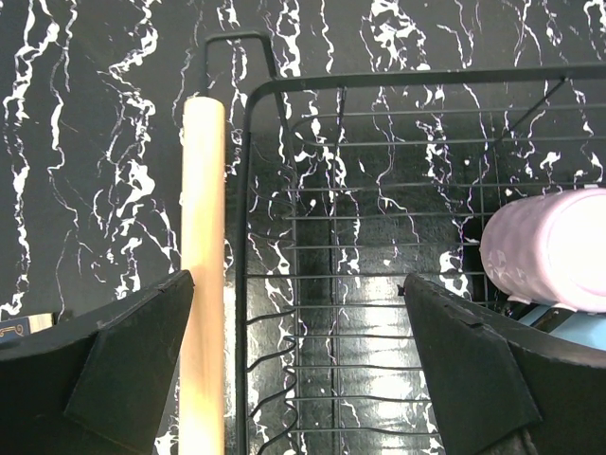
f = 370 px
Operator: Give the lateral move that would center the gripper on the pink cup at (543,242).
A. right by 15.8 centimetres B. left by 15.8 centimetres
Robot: A
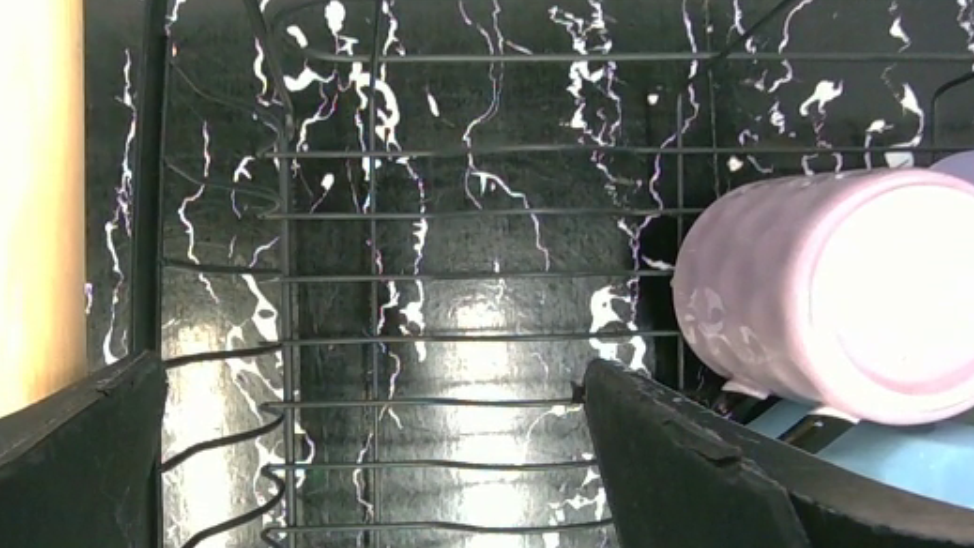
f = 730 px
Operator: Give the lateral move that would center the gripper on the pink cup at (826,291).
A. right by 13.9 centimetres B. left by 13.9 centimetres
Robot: A
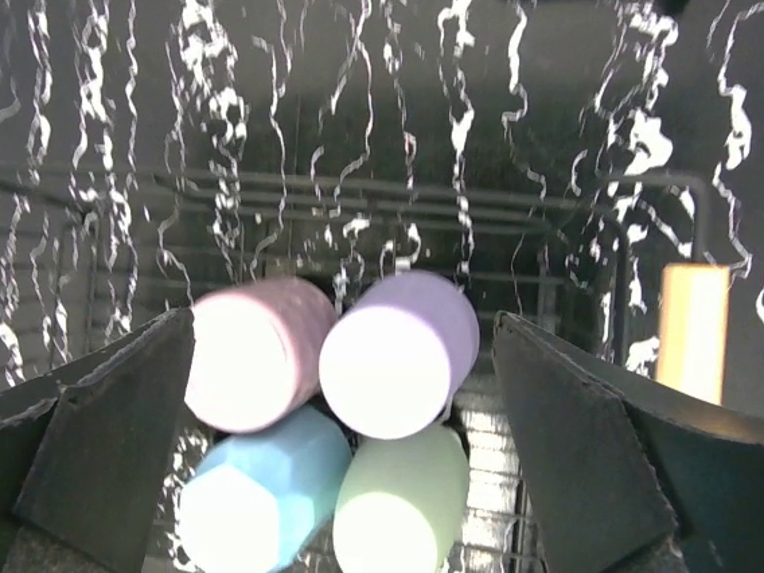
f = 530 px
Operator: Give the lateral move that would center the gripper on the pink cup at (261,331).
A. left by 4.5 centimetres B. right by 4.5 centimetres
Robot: A
